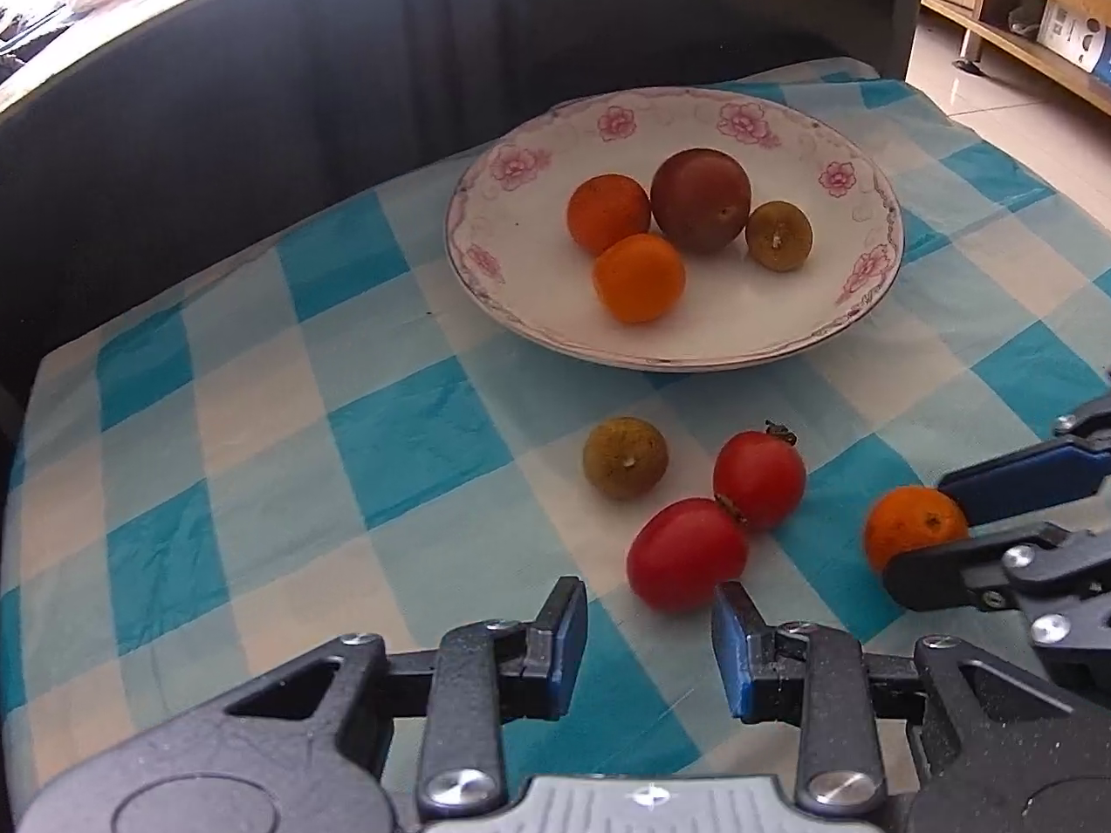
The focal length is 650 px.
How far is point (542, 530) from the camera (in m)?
0.201
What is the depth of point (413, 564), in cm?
19.3
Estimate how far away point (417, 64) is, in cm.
25.0
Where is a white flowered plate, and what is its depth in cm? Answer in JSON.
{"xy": [488, 266], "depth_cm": 23.9}
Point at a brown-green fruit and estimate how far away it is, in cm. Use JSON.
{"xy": [625, 457], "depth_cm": 19.4}
